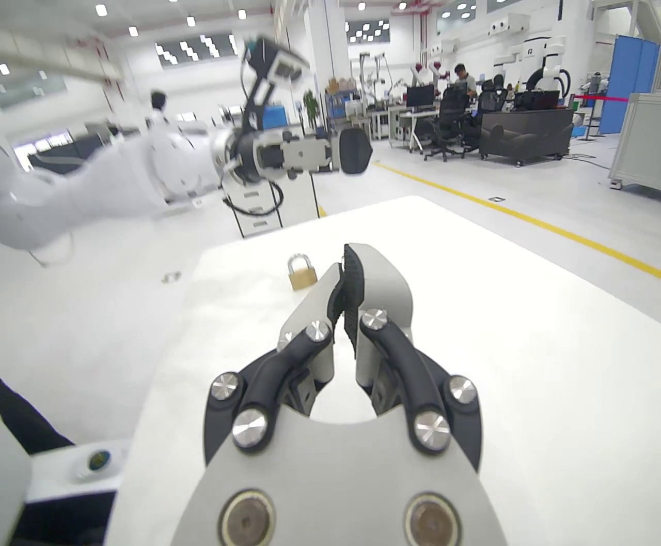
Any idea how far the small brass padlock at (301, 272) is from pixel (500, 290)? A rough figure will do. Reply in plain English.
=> The vector from the small brass padlock at (301, 272) to pixel (500, 290) has a length of 1 foot.
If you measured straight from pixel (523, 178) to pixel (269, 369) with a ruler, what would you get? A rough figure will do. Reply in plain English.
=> Measured point to point, pixel (523, 178) and pixel (269, 369) are 12 feet apart.
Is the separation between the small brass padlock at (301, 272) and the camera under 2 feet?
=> Yep.
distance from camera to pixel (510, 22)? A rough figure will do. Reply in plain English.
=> Pixel (510, 22) has a depth from the camera of 15 feet.
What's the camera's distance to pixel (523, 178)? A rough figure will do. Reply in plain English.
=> Pixel (523, 178) sits 9 feet from the camera.
